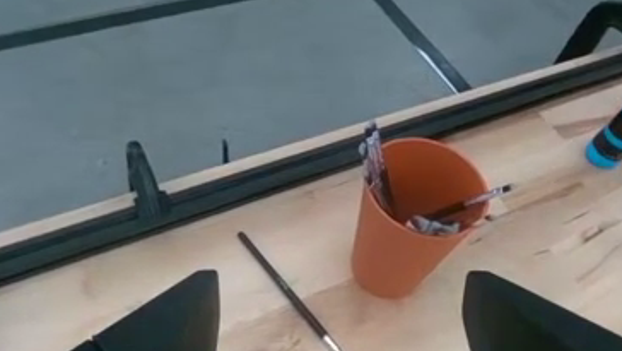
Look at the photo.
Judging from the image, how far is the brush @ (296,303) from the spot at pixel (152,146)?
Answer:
50.8 in.
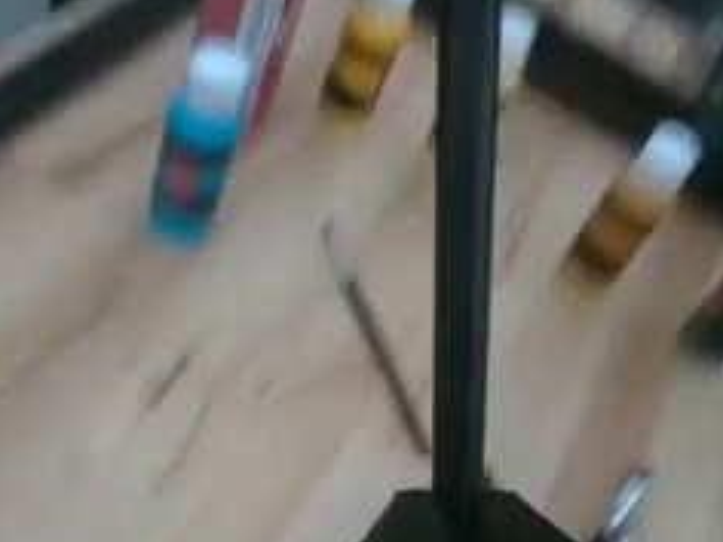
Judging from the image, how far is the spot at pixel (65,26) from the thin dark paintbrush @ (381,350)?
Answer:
9.9 in.
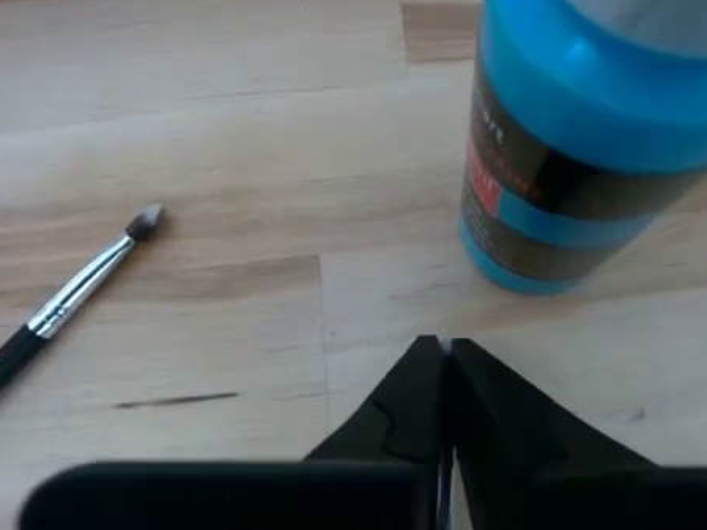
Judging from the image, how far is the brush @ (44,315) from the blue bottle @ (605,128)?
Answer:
5.0 in.
